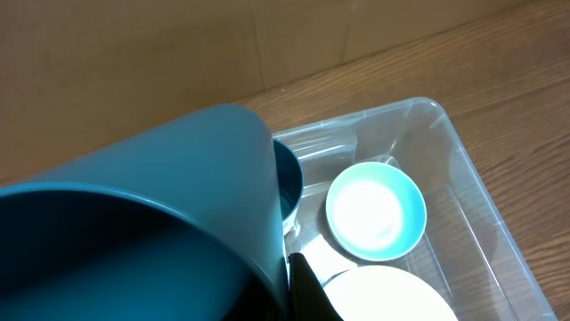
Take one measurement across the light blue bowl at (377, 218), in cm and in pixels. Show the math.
Actual size ≈ 12.0 cm
Opposite edges: (376, 162), (376, 260)
Size in pixels = 260 - 162 = 98 px
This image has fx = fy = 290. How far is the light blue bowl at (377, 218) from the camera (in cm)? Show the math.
Distance from the camera = focal length · actual size / size in pixels = 290 · 12.0 / 98 = 35.5 cm
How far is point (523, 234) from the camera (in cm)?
39.6
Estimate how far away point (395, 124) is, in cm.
34.9
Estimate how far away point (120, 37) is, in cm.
32.0
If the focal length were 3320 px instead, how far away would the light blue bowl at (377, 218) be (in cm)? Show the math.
Distance from the camera = focal length · actual size / size in pixels = 3320 · 12.0 / 98 = 406.5 cm
